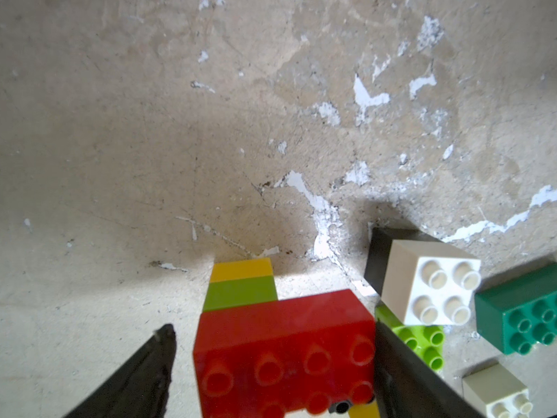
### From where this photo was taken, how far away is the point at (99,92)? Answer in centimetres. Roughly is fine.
roughly 11cm

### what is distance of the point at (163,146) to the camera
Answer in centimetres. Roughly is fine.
roughly 11cm

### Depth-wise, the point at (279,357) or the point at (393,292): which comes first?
the point at (279,357)

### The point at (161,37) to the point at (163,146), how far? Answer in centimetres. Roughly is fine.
roughly 5cm

